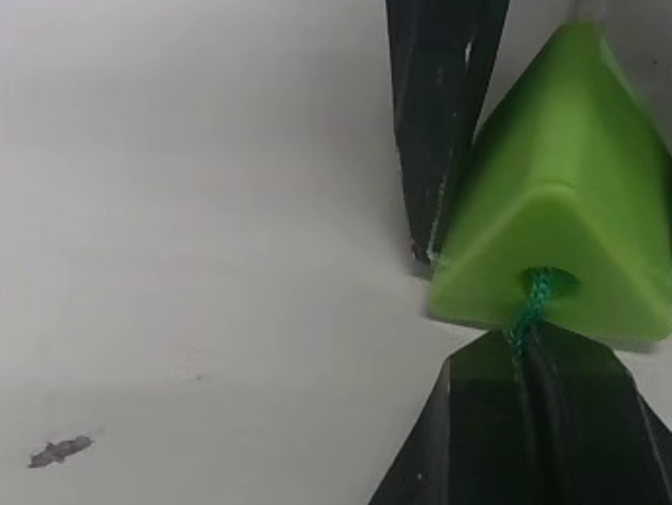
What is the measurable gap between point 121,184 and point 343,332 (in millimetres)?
44

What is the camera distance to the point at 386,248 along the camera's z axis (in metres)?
0.11

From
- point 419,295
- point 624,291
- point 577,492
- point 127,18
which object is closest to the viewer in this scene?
point 577,492

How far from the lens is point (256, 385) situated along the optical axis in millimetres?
103

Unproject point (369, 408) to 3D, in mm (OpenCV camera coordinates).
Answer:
(4, 20, 98)

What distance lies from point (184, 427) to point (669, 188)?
0.233 feet

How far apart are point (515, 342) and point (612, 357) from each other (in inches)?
0.48

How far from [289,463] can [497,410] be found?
3.1cm

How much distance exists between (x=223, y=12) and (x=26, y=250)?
55 mm

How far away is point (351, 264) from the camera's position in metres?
0.11

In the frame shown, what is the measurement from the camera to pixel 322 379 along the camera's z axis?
0.334 feet

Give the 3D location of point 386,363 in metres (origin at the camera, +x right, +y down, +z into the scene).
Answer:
(0.007, 0.015, 0.102)

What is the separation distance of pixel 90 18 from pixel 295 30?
0.04m

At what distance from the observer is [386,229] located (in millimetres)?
113

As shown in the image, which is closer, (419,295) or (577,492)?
(577,492)

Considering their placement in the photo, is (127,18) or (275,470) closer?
(275,470)

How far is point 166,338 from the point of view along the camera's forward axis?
0.11 metres

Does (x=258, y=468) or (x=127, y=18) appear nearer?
(x=258, y=468)

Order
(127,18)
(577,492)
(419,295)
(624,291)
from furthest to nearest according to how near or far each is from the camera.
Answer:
(127,18) > (419,295) > (624,291) > (577,492)

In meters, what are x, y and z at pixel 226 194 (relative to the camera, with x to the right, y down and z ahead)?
(-0.016, -0.009, 0.121)

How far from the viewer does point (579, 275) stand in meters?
0.09

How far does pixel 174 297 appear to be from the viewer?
0.367ft

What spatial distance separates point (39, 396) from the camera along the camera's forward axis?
10.7 cm
